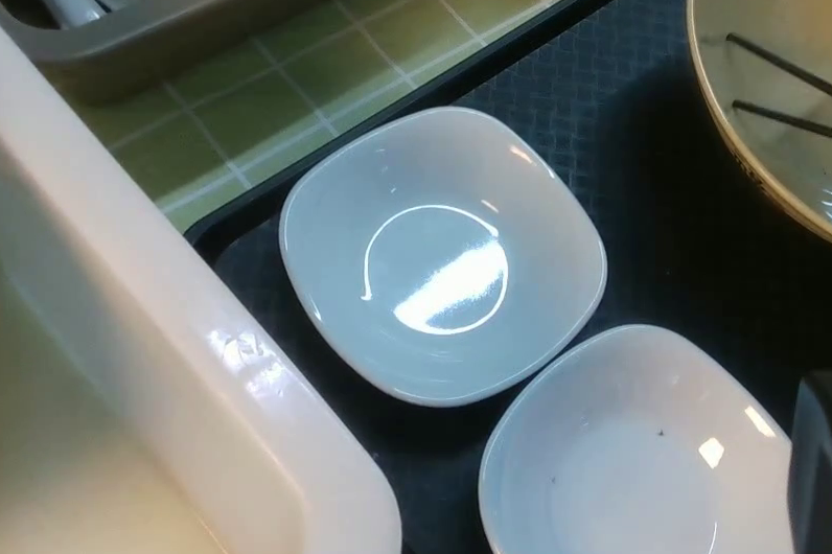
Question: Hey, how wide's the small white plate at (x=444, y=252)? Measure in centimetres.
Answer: Somewhere near 12.4 centimetres.

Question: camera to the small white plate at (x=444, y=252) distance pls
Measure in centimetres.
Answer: I'd say 41.6 centimetres.

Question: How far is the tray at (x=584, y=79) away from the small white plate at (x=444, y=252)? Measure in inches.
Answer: Just about 5.1 inches.

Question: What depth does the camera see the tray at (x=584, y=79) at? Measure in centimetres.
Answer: Somewhere near 48.6 centimetres.

